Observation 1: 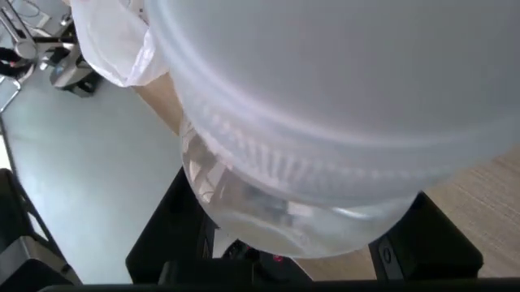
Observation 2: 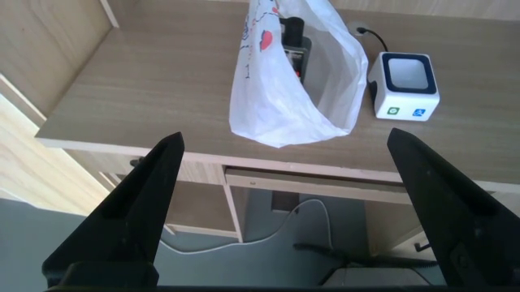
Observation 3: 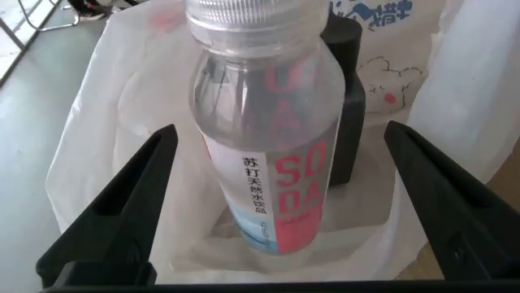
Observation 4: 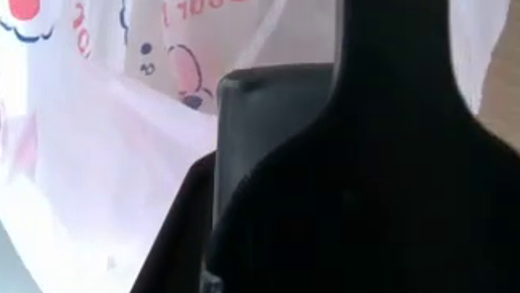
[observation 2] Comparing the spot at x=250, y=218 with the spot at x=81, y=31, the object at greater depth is the spot at x=250, y=218.
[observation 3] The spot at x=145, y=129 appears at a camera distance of 0.2 m.
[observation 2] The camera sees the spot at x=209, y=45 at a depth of 0.6 m.
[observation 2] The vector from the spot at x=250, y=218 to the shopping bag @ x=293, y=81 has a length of 0.8 m.
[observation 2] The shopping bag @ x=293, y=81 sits 0.3 m from the camera.
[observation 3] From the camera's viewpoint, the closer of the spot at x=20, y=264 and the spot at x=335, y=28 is the spot at x=335, y=28.
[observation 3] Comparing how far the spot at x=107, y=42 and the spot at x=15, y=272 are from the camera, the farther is the spot at x=15, y=272.
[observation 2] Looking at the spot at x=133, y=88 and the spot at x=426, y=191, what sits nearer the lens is the spot at x=426, y=191.
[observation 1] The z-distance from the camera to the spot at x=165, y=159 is 1.5 m.
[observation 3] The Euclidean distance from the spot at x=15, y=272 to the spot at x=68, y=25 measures 2.3 m.
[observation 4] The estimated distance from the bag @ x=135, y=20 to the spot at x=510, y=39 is 0.2 m.
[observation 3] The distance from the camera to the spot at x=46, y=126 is 1.5 m.
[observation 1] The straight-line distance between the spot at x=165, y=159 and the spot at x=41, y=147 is 1.3 m.
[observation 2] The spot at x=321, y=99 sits 0.5 m from the camera.
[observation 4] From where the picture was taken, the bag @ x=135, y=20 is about 0.3 m away.
